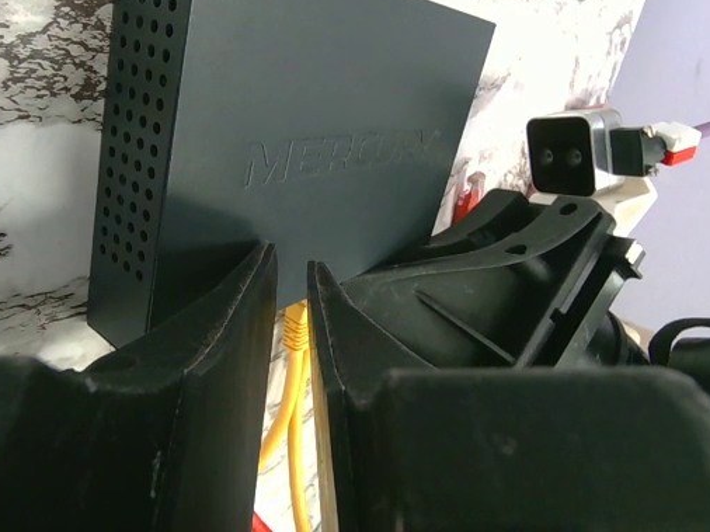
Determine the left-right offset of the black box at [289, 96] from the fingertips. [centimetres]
0.3 centimetres to the right

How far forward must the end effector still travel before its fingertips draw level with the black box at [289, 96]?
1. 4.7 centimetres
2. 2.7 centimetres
2. 2.7 centimetres

